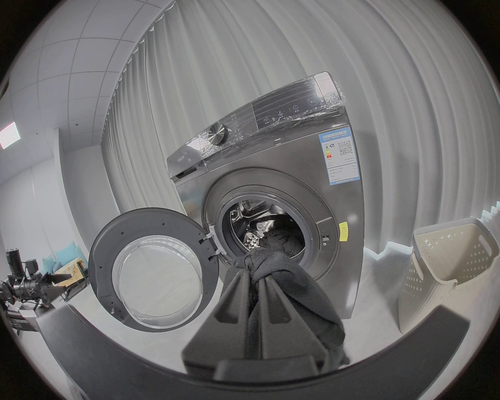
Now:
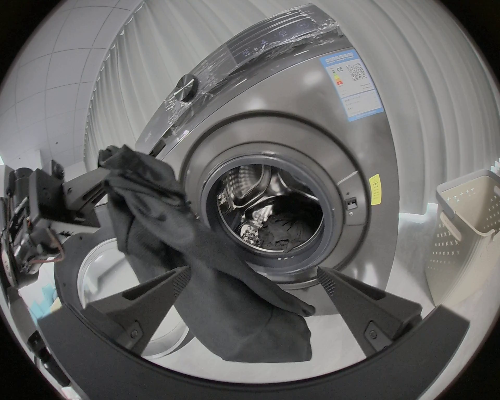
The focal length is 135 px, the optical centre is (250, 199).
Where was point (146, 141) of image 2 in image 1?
[179, 161]
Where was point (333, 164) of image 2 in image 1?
[314, 210]
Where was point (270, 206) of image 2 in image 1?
[272, 221]
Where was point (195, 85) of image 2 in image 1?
[225, 135]
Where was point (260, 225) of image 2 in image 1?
[261, 235]
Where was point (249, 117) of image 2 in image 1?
[261, 169]
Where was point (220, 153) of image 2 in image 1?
[238, 187]
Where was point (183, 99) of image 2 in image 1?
[216, 144]
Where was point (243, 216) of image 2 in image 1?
[248, 225]
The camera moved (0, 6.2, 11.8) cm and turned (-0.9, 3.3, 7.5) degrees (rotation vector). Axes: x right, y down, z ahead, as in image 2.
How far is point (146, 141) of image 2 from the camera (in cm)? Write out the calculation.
In image 1: (179, 161)
Lens distortion: too large to triangulate
Depth: about 31.0 cm
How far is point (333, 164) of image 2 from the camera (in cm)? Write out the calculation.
In image 1: (314, 210)
Lens distortion: too large to triangulate
Depth: about 20.3 cm
